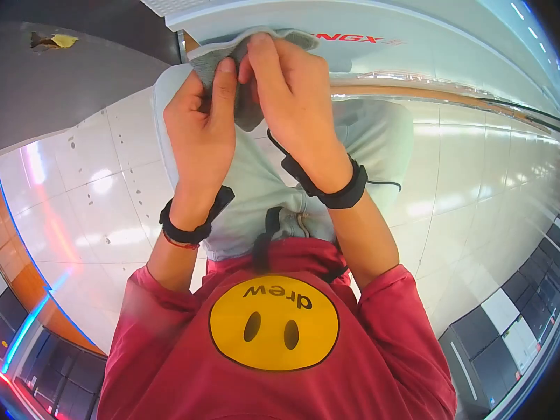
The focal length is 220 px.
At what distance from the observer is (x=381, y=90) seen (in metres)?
0.80

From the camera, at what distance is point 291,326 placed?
0.24 metres

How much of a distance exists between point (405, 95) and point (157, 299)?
117.8cm

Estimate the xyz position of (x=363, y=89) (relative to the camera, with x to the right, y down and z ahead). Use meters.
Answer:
(0.386, -0.533, 0.804)

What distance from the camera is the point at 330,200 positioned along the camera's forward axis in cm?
23.2

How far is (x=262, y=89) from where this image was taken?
5.87 inches

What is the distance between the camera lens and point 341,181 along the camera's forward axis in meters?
0.21

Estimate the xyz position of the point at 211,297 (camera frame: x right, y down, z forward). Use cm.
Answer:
(-10.2, 13.6, 29.8)

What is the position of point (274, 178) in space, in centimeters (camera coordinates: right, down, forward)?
(-1.0, -6.2, 42.1)

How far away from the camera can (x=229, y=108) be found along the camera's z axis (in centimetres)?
17.6

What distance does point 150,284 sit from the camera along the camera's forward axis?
0.27 metres

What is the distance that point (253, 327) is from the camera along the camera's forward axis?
0.774 feet

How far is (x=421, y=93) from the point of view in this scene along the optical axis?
2.612 ft
